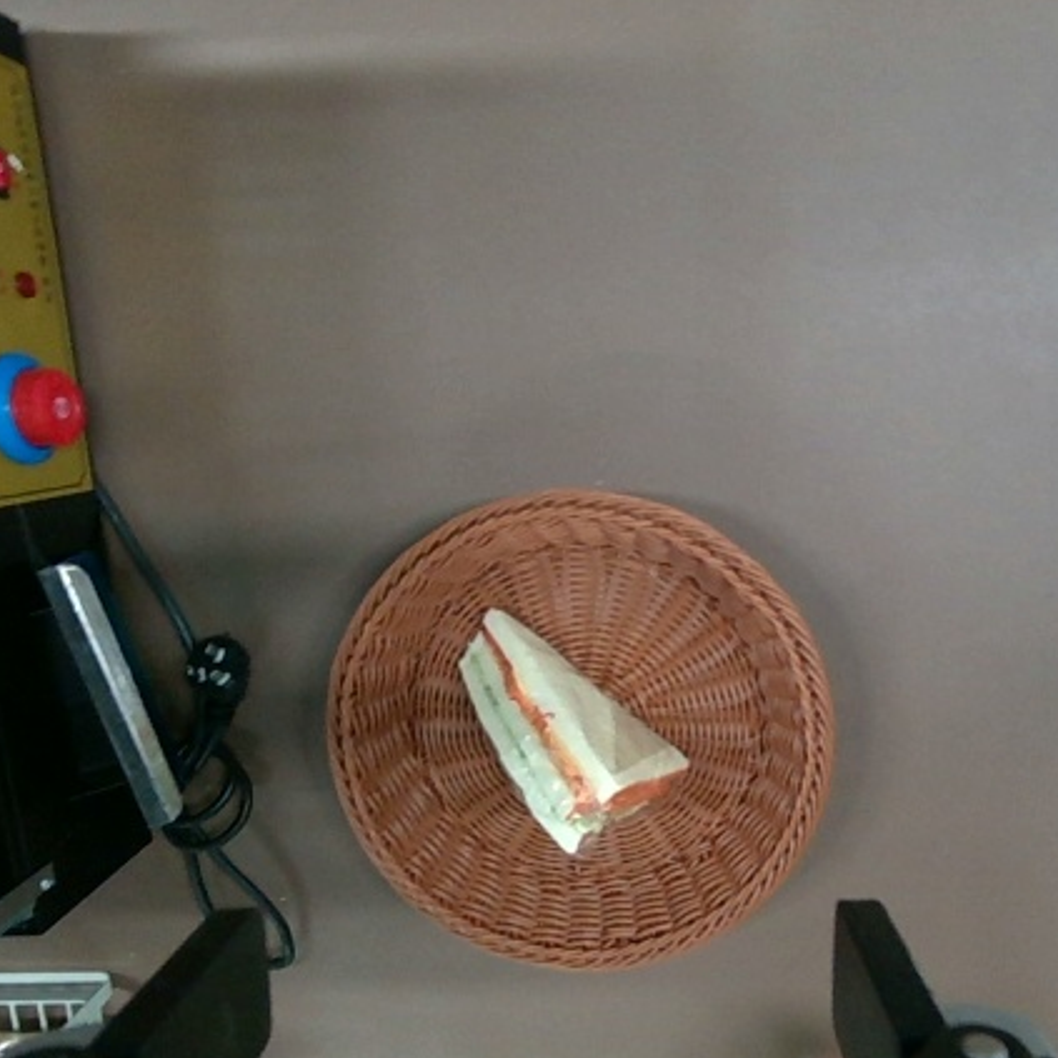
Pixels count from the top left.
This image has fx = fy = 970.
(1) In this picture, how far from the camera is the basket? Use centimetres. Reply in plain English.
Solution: In camera coordinates, the basket has a depth of 59.6 cm.
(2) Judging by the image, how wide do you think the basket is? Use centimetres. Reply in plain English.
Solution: The breadth of the basket is about 29.3 cm.
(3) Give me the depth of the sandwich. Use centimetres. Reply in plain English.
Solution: Relative to the camera, the sandwich sits at a depth of 51.1 cm.
